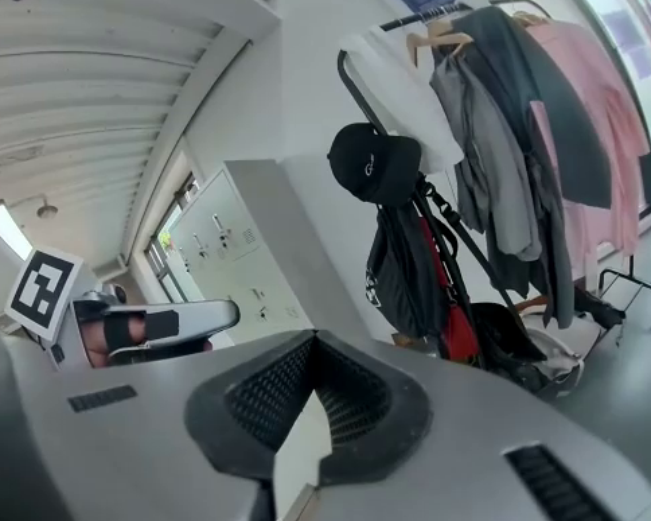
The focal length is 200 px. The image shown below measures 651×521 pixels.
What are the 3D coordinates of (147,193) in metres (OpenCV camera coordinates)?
(-2.242, -0.785, 1.953)

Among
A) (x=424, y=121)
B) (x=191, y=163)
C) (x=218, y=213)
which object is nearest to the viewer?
(x=424, y=121)

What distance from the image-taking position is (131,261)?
3.65 metres

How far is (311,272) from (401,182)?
0.78 meters

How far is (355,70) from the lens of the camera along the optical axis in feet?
1.35

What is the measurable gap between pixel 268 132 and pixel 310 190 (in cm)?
48.0

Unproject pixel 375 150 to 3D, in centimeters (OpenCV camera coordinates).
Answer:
(11.8, -24.9, 41.7)

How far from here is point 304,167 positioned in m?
1.13

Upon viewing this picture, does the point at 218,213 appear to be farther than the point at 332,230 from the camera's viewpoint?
No

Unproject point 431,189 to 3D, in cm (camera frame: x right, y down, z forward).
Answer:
(27.3, -17.7, 47.0)

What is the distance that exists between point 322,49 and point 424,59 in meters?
0.74

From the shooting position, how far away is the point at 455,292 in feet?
1.62

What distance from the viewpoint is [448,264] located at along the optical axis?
0.51m

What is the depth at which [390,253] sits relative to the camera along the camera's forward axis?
0.53 meters

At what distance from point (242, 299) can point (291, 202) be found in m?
0.65

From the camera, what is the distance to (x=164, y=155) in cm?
155.1

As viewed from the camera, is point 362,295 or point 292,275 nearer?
point 292,275

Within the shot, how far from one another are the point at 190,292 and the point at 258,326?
2.84m

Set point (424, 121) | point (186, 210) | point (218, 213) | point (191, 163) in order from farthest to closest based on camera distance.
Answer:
1. point (191, 163)
2. point (186, 210)
3. point (218, 213)
4. point (424, 121)

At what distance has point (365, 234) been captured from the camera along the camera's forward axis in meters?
1.16

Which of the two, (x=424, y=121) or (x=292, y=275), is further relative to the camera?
(x=292, y=275)

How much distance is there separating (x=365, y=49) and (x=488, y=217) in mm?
569

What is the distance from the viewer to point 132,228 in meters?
2.55
